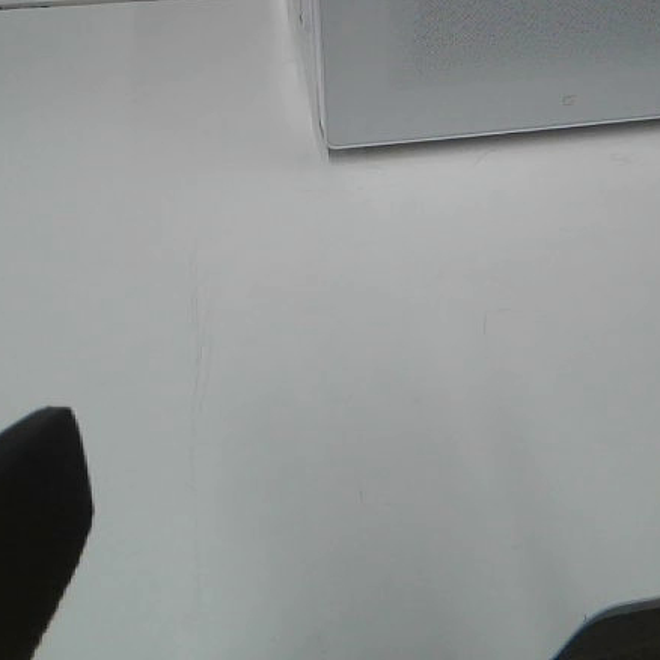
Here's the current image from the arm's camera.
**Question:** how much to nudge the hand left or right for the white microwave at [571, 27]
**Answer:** Right: 0.124 m

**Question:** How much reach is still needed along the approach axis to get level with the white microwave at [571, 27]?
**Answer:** ~0.399 m

